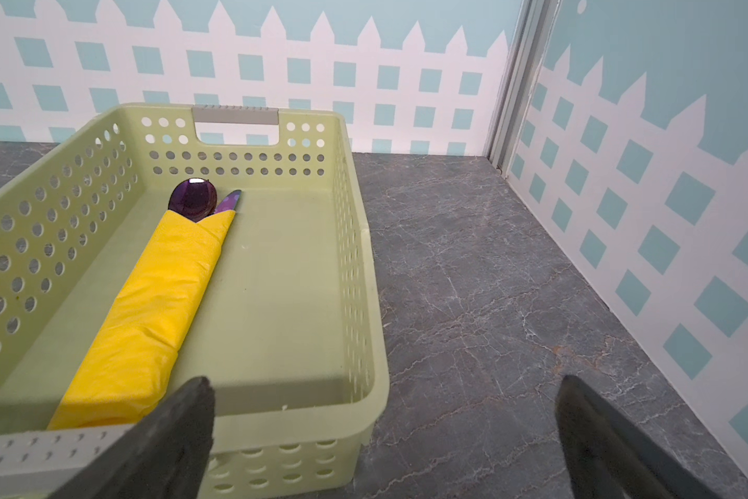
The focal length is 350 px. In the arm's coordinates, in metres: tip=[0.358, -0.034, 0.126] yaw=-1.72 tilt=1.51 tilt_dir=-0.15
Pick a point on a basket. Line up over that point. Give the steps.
Basket: pixel (4, 292)
Where the gripper would land: below the image
Error right in the image ≈ -0.207 m
Error up in the image ≈ 0.092 m
Image right, in the arm's axes = (cos(yaw), sin(yaw)) = (cos(-1.72), sin(-1.72)) = (-0.149, -0.989)
Image up, in the arm's axes = (-sin(yaw), cos(yaw)) = (0.989, -0.149)
Move = error right · image right + error up · image up = -0.207 · (-0.149, -0.989) + 0.092 · (0.989, -0.149) = (0.122, 0.191) m
New position = tip + move = (0.358, -0.034) + (0.122, 0.191) = (0.480, 0.157) m
Length of the move = √(0.122² + 0.191²) = 0.227 m
Lined up to begin with (within 0.02 m)? 0.227 ≥ 0.02, so no
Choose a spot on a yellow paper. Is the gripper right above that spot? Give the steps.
Yellow paper: pixel (116, 390)
Where the gripper would land: below the image
Error right in the image ≈ -0.128 m
Error up in the image ≈ 0.055 m
Image right, in the arm's axes = (cos(yaw), sin(yaw)) = (cos(-1.72), sin(-1.72)) = (-0.149, -0.989)
Image up, in the arm's axes = (-sin(yaw), cos(yaw)) = (0.989, -0.149)
Move = error right · image right + error up · image up = -0.128 · (-0.149, -0.989) + 0.055 · (0.989, -0.149) = (0.073, 0.118) m
New position = tip + move = (0.358, -0.034) + (0.073, 0.118) = (0.431, 0.084) m
Length of the move = √(0.073² + 0.118²) = 0.139 m
Lined up (within 0.02 m)? 0.139 ≥ 0.02, so no
